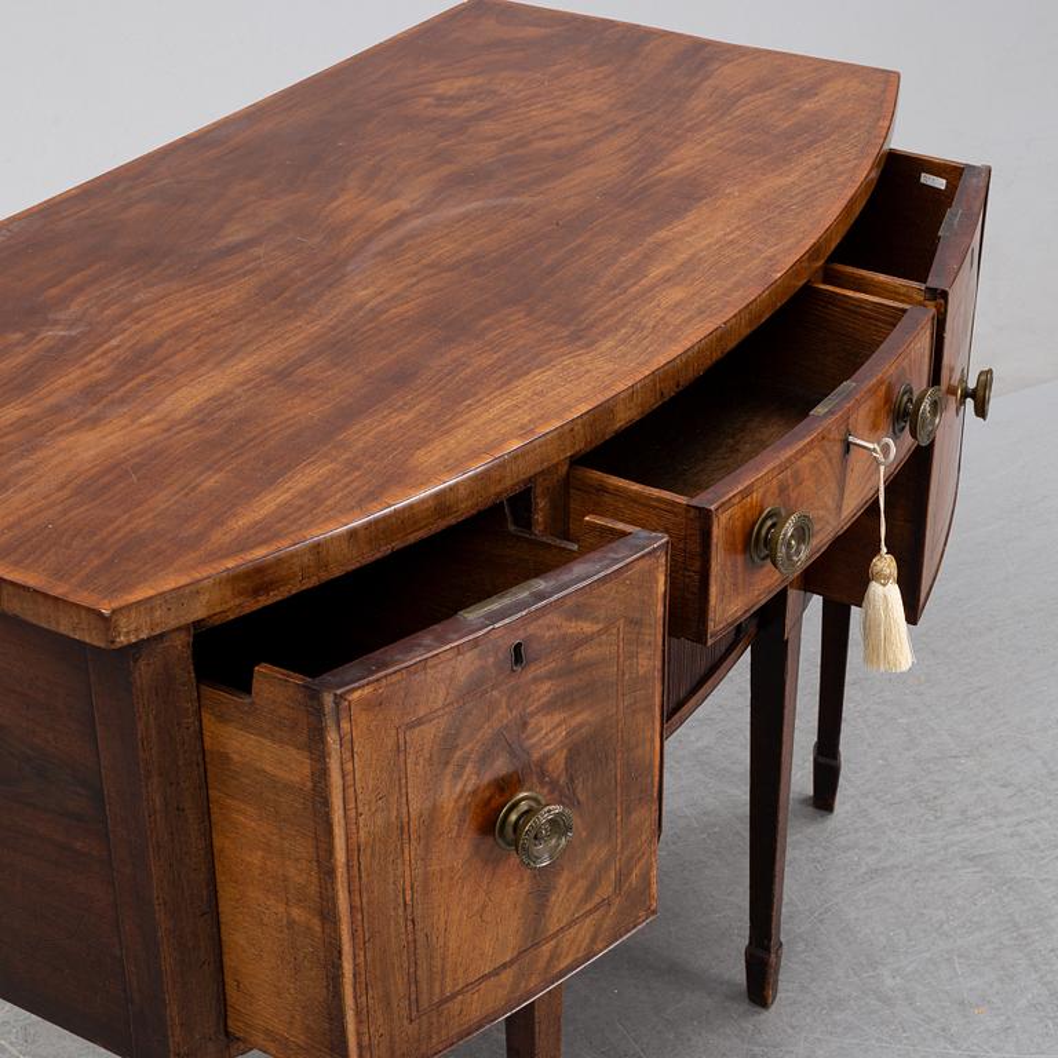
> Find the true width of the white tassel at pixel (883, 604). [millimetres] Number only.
28
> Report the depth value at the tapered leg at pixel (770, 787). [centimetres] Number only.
261.0
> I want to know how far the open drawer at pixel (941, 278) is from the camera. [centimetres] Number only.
240.8
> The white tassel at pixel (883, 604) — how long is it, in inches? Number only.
6.4
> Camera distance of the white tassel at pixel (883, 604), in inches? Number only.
92.9
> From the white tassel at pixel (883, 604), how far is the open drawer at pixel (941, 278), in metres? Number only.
0.251
